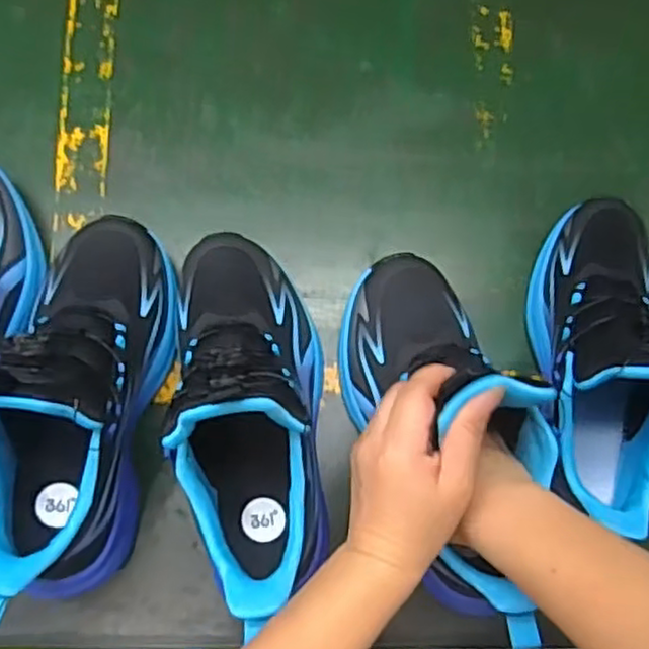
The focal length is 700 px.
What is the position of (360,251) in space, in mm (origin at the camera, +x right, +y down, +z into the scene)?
(28, -51, 525)

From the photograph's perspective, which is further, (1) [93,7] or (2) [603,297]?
(1) [93,7]

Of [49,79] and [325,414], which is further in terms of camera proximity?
[49,79]

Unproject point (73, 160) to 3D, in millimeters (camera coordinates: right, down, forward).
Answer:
(-178, -114, 538)

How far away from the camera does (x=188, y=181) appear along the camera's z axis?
1.755ft

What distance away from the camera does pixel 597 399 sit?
0.485m

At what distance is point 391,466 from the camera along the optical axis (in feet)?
1.109

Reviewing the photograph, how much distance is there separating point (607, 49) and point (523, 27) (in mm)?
67

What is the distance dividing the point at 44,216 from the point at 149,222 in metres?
0.073

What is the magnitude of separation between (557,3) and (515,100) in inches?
3.49

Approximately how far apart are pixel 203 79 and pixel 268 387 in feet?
0.979

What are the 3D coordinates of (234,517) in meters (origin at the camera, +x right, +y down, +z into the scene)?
(-0.056, 0.122, 0.435)

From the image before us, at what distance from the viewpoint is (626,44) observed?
563 mm

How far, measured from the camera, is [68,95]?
1.799 ft

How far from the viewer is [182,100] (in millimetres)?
551

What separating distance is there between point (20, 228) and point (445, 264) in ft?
0.956

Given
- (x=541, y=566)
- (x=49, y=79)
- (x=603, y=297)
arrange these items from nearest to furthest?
(x=541, y=566) < (x=603, y=297) < (x=49, y=79)

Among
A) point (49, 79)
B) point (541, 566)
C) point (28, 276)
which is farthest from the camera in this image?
point (49, 79)

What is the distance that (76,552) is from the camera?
394 millimetres

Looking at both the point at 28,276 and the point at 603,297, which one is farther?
the point at 28,276

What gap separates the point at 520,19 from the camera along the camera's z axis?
569 mm

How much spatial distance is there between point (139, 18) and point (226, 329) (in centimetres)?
27.7

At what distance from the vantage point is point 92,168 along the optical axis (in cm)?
53.7
